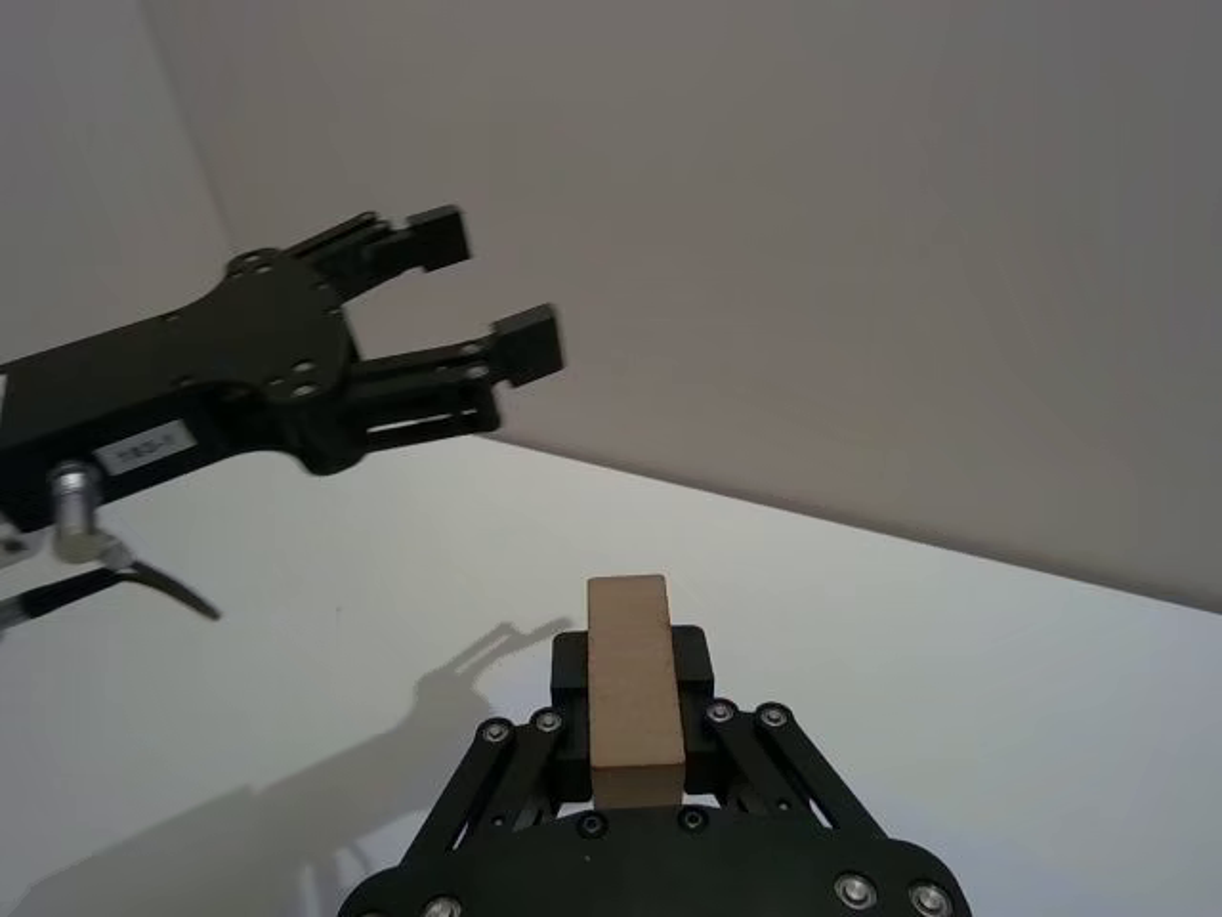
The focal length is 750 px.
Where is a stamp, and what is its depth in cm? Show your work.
Position in the image: (627, 688)
Edge pixels: (588, 692), (677, 689)
Span in the image = √((677 - 588)² + (692 - 689)²) = 89 px
True span ≈ 1.8 cm
Distance from the camera = focal length · true span / span in the image = 750 · 1.8 / 89 = 15.2 cm
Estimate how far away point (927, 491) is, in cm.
42.1
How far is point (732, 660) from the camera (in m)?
0.374
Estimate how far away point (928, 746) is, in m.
0.320
